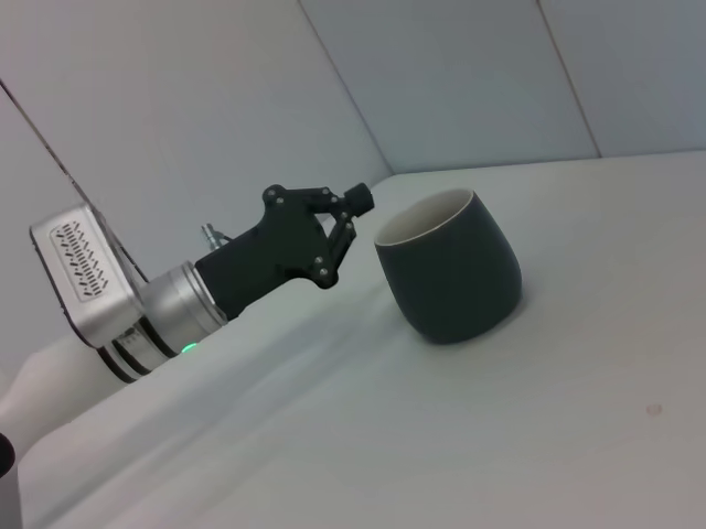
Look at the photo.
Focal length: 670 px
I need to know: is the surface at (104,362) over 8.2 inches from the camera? yes
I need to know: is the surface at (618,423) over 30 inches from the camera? no
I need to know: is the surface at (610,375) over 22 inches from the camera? no
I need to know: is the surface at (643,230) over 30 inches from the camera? no
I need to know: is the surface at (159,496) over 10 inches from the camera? yes
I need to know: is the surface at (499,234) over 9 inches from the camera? yes
